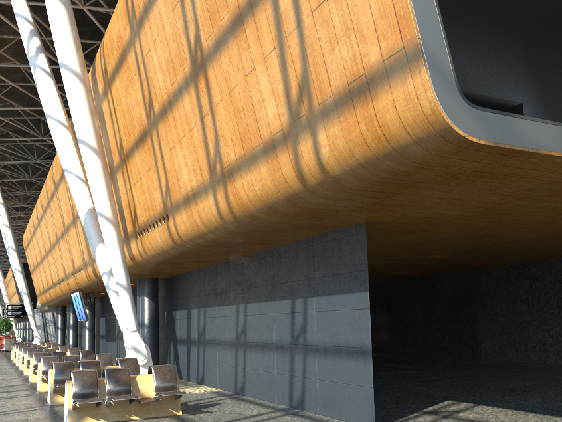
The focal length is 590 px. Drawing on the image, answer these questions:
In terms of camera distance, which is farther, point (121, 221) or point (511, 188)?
point (121, 221)

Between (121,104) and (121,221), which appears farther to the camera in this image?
(121,221)

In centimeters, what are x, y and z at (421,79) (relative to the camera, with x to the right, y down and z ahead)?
(116, -108, 490)

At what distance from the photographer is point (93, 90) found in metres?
14.6

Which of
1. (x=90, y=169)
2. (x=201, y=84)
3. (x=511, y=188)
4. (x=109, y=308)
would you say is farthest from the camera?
(x=109, y=308)

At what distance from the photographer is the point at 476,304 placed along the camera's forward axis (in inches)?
812

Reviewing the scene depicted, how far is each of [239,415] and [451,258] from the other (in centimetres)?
751

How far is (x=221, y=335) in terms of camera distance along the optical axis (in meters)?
13.9

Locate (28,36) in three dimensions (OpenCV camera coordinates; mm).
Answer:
(-7203, -4966, 17393)

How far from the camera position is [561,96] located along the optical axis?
14853 mm

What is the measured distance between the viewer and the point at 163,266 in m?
14.6

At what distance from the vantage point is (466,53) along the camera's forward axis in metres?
13.6

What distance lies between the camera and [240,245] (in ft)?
36.5

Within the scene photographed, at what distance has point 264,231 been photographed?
949cm

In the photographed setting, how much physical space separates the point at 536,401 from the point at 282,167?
6.75 metres

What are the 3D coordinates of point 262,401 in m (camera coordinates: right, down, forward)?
(-0.38, 3.81, 11.46)

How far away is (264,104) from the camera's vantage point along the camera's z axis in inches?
287

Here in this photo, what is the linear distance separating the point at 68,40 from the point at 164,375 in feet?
26.1

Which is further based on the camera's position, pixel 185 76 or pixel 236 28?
pixel 185 76

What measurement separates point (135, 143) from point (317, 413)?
261 inches

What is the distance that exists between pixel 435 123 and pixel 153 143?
7.41 meters

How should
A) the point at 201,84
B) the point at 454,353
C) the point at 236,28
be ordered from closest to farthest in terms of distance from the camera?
the point at 236,28
the point at 201,84
the point at 454,353

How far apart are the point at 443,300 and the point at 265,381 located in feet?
41.0
